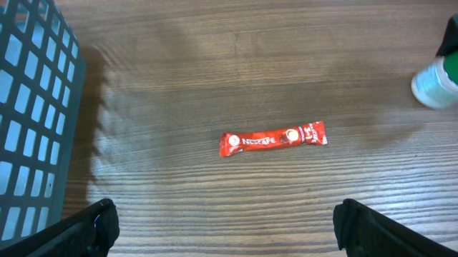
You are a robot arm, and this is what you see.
The side-to-side move that centers the gripper on the bottle @ (434,81) is 11 inches to the right.
Along the gripper's pointing direction, the bottle @ (434,81) lies ahead of the fingertips by 10 inches.
